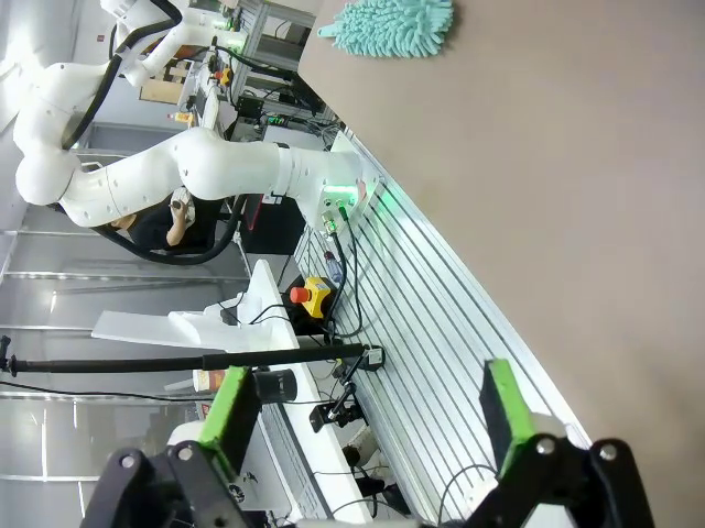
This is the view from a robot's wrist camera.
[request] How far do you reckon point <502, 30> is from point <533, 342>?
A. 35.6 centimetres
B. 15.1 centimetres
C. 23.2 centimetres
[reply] A. 35.6 centimetres
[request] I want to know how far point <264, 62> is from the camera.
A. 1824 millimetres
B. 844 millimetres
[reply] A. 1824 millimetres
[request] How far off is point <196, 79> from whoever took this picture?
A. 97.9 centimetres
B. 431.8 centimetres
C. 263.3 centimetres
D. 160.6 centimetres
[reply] C. 263.3 centimetres
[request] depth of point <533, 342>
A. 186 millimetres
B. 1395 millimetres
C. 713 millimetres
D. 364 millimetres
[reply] D. 364 millimetres
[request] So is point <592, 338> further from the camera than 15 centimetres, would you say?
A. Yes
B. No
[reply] A. Yes
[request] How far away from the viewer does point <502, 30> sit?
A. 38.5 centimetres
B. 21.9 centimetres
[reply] A. 38.5 centimetres
